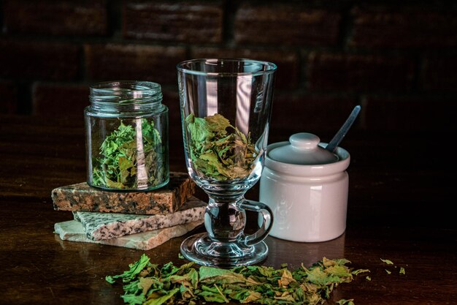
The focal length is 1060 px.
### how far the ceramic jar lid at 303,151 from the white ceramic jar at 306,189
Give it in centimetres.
3.8 centimetres

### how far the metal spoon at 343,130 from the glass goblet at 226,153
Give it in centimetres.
13.7 centimetres

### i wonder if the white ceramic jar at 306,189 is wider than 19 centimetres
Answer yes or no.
No

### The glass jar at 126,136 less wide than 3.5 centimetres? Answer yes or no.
No

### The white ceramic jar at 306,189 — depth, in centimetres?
88.9 centimetres

